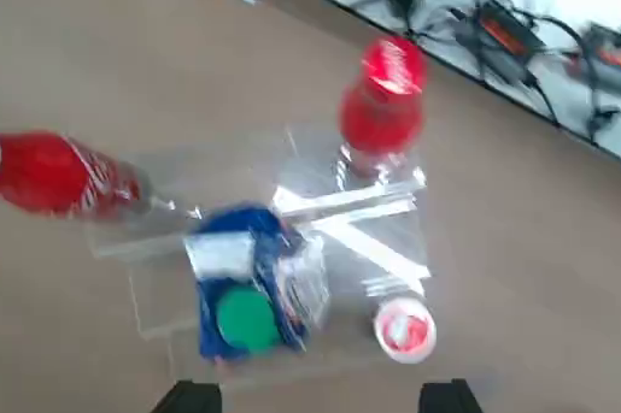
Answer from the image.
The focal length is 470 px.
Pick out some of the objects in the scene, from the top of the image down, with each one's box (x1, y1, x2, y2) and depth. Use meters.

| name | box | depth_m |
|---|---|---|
| red bottle | [340, 36, 424, 175] | 0.244 |
| red and white cap | [362, 36, 426, 96] | 0.218 |
| clear plastic bag | [89, 125, 430, 387] | 0.544 |
| blue plastic packet | [184, 205, 329, 361] | 0.264 |
| green round lid | [216, 287, 280, 354] | 0.264 |
| red and white cap | [374, 297, 437, 364] | 0.435 |

